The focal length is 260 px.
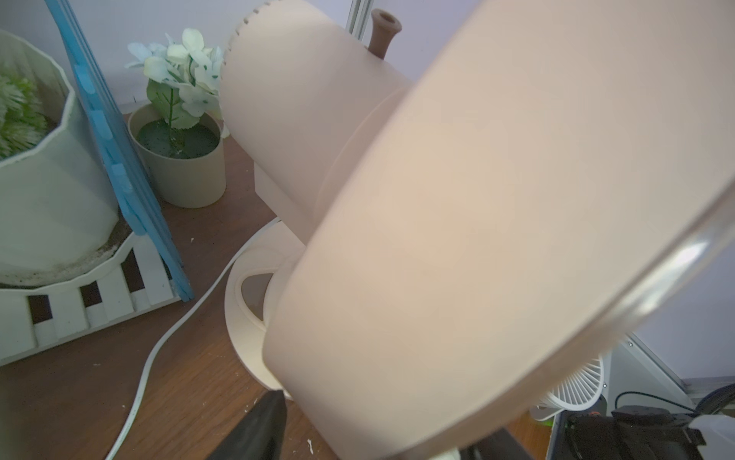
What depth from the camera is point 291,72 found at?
109 mm

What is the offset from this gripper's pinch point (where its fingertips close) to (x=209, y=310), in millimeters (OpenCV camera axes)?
(-162, 11, 168)

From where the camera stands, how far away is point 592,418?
1.063 ft

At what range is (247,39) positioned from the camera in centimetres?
11.4

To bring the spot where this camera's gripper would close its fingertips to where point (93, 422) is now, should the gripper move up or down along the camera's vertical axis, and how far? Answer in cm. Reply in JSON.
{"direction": "down", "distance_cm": 8.0}

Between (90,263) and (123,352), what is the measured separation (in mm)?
77

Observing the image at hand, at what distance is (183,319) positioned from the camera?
0.25 meters

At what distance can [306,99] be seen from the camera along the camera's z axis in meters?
0.11

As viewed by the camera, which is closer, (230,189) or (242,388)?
(242,388)

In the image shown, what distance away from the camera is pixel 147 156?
0.850 feet

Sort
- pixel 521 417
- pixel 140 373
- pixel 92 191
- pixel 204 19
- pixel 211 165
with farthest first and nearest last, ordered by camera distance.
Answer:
pixel 204 19
pixel 521 417
pixel 211 165
pixel 140 373
pixel 92 191

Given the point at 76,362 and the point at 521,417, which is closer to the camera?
the point at 76,362

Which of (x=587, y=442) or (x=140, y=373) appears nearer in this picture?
(x=140, y=373)

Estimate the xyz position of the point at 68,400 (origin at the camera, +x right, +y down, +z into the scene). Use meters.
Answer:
(-0.239, 0.114, 0.204)

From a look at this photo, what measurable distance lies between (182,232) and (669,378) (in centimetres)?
81.3

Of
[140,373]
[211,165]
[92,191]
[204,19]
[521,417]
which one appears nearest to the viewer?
[92,191]

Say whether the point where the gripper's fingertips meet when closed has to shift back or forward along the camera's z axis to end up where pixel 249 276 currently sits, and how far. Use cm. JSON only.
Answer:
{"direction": "forward", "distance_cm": 17.7}

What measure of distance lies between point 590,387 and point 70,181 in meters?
0.51

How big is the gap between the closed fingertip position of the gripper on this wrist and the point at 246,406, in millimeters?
204

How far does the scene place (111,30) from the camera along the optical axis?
302mm

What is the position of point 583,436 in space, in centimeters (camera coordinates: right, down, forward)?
(27.0, 22.1, 31.9)

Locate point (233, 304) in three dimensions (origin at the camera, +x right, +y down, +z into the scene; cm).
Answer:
(-13.8, 5.7, 26.7)

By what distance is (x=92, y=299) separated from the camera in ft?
0.76

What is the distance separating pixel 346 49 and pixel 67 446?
0.32 m

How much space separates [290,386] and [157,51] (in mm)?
316

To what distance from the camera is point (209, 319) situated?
0.26 meters

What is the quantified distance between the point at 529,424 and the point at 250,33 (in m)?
0.45
